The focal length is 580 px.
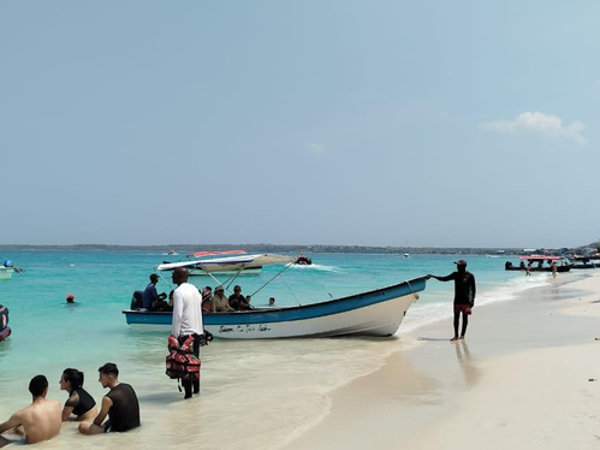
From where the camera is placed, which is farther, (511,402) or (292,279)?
(292,279)

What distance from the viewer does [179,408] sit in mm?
8766

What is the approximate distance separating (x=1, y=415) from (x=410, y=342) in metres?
8.99

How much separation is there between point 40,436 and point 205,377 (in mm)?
4275

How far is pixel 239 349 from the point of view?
47.5 ft

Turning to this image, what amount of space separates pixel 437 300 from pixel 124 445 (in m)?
22.9

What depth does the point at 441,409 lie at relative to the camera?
304 inches

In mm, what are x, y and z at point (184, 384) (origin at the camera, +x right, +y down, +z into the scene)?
(-1830, 2545, 9288)

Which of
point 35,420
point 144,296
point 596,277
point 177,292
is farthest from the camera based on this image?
point 596,277

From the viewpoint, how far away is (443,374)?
33.2 ft

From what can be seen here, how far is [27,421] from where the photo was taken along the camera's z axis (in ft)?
23.7

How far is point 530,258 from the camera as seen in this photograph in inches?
2446

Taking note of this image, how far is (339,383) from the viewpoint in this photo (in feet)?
32.7

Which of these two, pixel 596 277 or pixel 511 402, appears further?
pixel 596 277

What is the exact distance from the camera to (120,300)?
1242 inches

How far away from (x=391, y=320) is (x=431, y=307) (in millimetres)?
10175

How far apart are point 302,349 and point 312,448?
7.54 m

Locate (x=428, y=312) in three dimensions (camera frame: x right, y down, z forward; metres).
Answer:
(5.06, 3.44, 22.44)

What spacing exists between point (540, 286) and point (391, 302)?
25.6m

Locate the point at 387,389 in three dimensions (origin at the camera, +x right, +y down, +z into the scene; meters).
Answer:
(1.42, 2.65, 9.25)

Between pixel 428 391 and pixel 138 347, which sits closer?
pixel 428 391

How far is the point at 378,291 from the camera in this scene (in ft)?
47.5

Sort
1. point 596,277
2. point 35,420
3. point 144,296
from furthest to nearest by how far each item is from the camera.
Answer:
point 596,277 > point 144,296 > point 35,420
